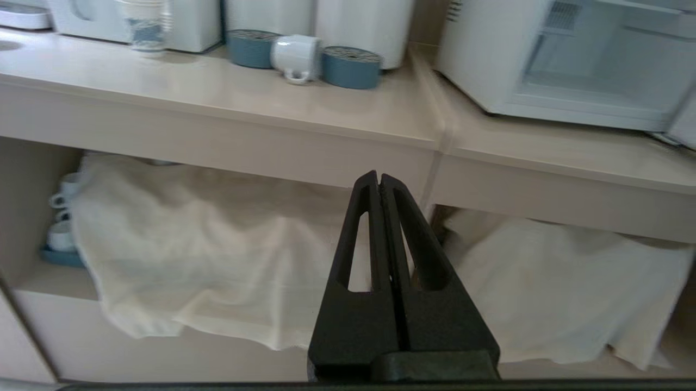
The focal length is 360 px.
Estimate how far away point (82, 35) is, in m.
0.683
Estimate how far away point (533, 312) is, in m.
0.787
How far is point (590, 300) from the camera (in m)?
0.766
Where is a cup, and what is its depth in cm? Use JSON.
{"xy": [296, 56], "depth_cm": 62.0}
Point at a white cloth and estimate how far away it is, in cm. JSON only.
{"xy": [573, 287], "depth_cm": 76.0}
